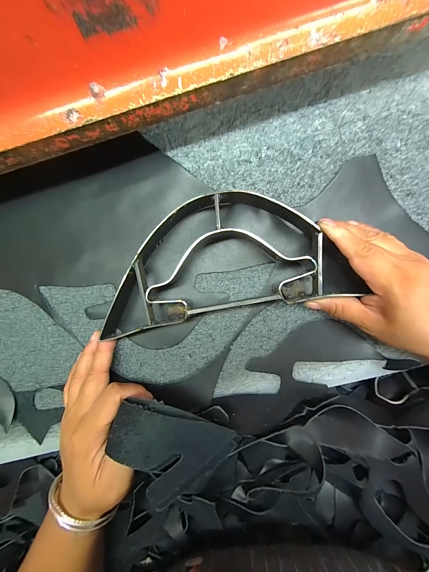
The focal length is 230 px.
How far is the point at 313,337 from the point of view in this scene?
0.790ft

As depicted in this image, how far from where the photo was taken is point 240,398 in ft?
0.808

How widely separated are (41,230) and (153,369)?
210 millimetres

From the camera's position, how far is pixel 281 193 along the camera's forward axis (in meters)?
0.244

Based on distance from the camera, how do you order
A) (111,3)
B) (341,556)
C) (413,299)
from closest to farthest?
(111,3)
(413,299)
(341,556)

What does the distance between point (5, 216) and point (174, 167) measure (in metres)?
0.209

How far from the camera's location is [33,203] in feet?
0.873

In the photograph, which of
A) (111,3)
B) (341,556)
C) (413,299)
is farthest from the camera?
(341,556)

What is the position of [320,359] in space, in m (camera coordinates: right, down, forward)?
(0.113, 0.077, 0.240)

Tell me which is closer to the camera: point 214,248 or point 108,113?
point 108,113

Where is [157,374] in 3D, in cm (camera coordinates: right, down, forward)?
(-6.2, 9.7, 25.1)

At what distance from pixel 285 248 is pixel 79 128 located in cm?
21.9

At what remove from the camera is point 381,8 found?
0.556ft

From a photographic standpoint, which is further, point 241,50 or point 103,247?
point 103,247

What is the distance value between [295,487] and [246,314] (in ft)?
0.624

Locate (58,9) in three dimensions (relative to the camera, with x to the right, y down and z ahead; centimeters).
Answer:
(-9.2, -16.4, 13.1)

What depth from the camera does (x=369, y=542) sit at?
0.234 m

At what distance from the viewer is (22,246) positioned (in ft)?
0.882

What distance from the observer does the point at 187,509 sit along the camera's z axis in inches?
9.97

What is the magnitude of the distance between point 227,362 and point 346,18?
0.313 m

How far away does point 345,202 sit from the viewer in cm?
23.8

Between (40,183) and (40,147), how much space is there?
7.8 cm
